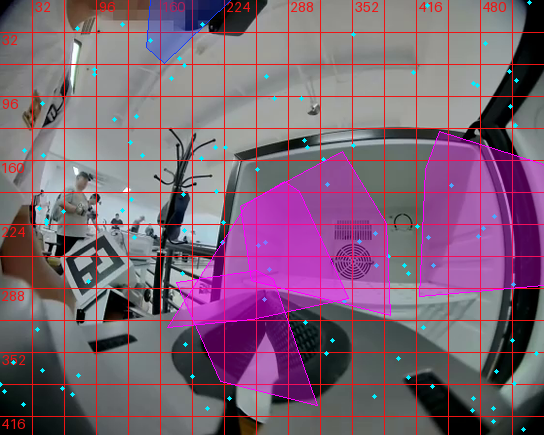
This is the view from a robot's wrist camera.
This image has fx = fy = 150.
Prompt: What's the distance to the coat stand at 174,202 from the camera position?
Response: about 32.0 in

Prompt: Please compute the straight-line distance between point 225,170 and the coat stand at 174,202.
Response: about 182.7 in

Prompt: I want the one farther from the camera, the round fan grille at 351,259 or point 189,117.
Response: point 189,117

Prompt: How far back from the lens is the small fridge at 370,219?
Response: about 14.4 in

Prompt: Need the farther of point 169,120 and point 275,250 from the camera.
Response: point 169,120

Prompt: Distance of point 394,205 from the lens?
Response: about 12.9 in

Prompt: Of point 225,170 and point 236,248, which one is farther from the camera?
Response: point 225,170

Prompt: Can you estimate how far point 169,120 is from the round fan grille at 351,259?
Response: about 187.0 in

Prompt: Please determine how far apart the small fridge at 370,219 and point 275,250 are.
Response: about 10.9 in

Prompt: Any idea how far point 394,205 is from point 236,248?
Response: about 15.8 in

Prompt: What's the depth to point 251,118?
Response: about 121.1 in

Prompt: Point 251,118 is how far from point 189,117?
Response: about 63.0 in

